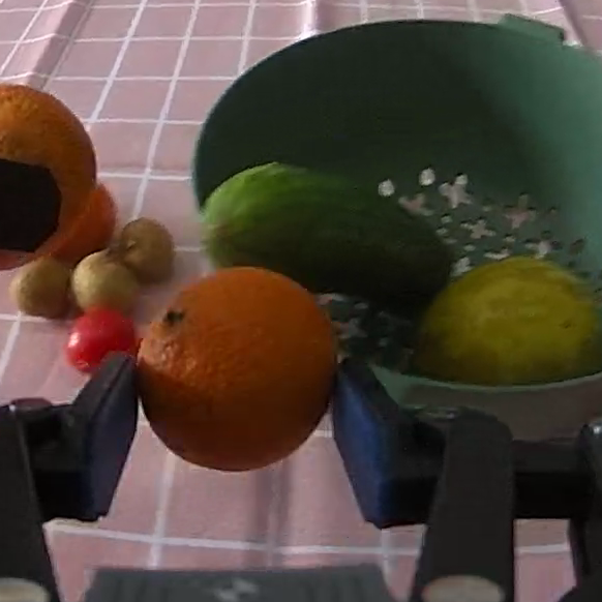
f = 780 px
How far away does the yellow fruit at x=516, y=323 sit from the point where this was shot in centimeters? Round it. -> 23
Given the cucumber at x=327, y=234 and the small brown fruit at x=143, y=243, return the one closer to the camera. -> cucumber
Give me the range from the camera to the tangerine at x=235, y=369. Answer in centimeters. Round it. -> 12
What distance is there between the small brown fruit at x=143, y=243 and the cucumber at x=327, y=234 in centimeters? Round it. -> 13
